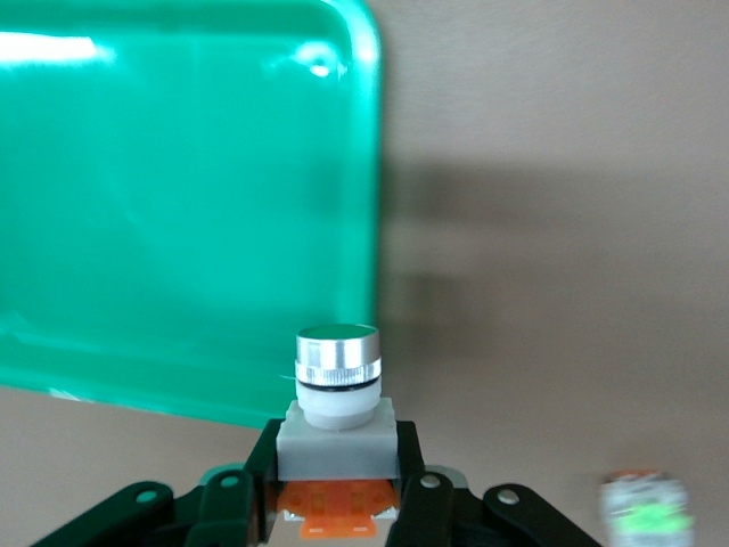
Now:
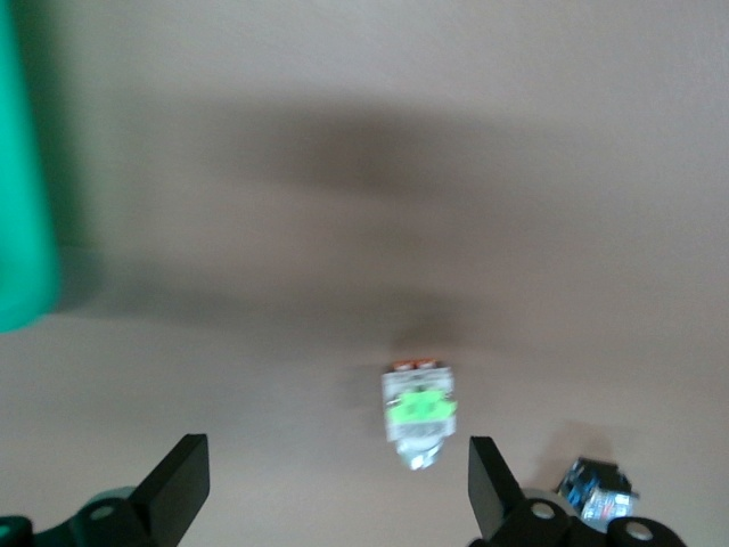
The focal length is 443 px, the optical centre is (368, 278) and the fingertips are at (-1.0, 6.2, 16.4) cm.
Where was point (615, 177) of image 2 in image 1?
out of view
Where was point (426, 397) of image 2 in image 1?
[659, 508]
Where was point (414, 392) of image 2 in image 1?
[646, 503]
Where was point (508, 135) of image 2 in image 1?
out of view
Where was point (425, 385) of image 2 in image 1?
[657, 497]
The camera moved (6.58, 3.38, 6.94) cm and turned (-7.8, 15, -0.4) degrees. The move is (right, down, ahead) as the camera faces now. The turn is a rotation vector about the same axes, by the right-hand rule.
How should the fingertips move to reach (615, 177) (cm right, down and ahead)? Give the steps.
Match in image 1: out of view, so can't triangulate
Depth ≈ 21.5 cm
Right of the camera = (x − centre x) × depth ÷ focal length = (615 − 368) × 21.5 ÷ 443 = 12.0 cm
Down from the camera = (y − centre y) × depth ÷ focal length = (177 − 278) × 21.5 ÷ 443 = -4.9 cm
From the fingertips = (right, down, depth) − fingertips = (12.0, -4.9, 21.5) − (-1.0, 6.2, 16.4) = (13.0, -11.1, 5.1) cm
Between the fingers? no
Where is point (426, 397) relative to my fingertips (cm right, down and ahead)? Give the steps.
Match in image 1: (659, 508)
Lens distortion: small
With the camera's turn undone = (659, 508) rotated by (7.8, -15, 0.4) degrees = (503, 416)
Parallax in x = 503 − 426 = 77 px
Pixels from centre = 503 − 368 = 135 px
Depth = (focal length × move right − pixels from centre × move ahead) ÷ parallax = (443 × 6.58 − 135 × 6.94) ÷ 77 = (2914.94 − 936.9) ÷ 77 = 1978.04 ÷ 77 = 25.7 cm
Right of the camera = (x − centre x) × depth ÷ focal length = (426 − 368) × 25.7 ÷ 443 = 3.4 cm
Down from the camera = (y − centre y) × depth ÷ focal length = (397 − 278) × 25.7 ÷ 443 = 6.9 cm
From the fingertips = (right, down, depth) − fingertips = (3.4, 6.9, 25.7) − (-1.0, 6.2, 16.4) = (4.4, 0.7, 9.3) cm
Between the fingers? no
